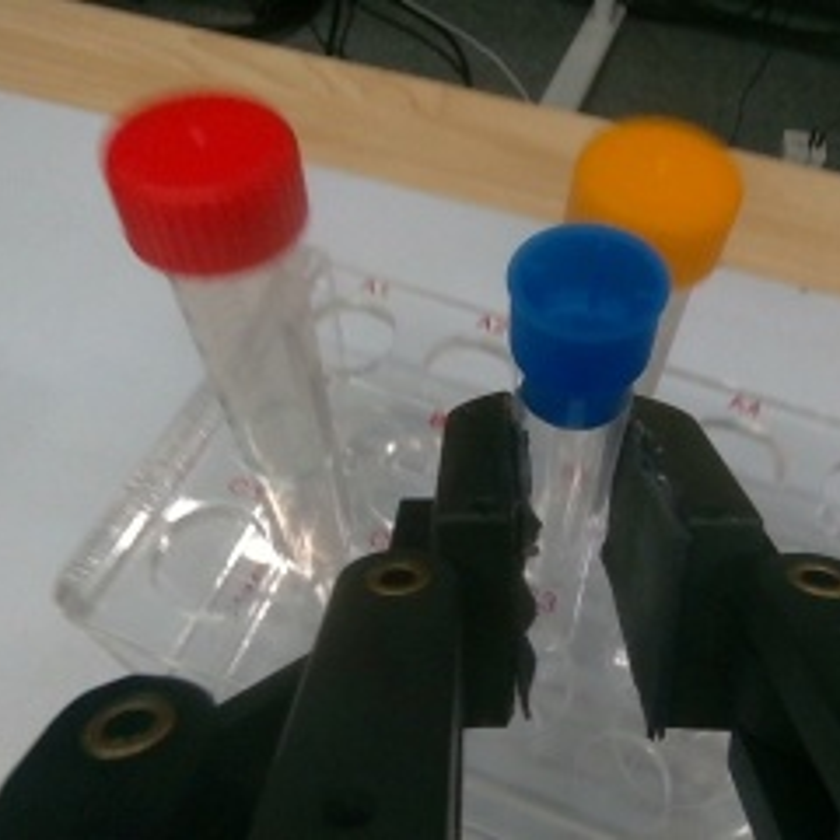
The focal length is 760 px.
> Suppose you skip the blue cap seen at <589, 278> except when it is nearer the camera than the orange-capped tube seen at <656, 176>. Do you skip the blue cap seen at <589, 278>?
No
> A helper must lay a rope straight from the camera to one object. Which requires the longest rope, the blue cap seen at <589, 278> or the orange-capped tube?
The orange-capped tube
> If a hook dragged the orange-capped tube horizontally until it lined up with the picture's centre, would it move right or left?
Left
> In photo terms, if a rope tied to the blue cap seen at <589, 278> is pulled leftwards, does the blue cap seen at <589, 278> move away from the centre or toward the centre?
Toward the centre
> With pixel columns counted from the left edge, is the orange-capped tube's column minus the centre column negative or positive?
Positive
